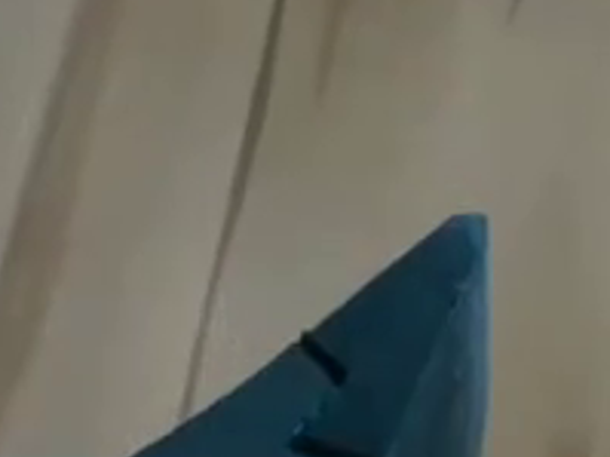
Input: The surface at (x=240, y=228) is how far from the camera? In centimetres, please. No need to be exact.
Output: around 23 centimetres
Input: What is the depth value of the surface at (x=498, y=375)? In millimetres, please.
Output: around 217 millimetres
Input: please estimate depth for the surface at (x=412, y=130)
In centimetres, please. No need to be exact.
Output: around 23 centimetres
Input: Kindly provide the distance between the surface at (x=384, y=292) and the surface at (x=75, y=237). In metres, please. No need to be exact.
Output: around 0.15 metres
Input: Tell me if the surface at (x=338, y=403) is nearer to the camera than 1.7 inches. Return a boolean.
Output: false
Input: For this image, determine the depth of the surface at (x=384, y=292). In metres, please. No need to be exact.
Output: around 0.09 metres
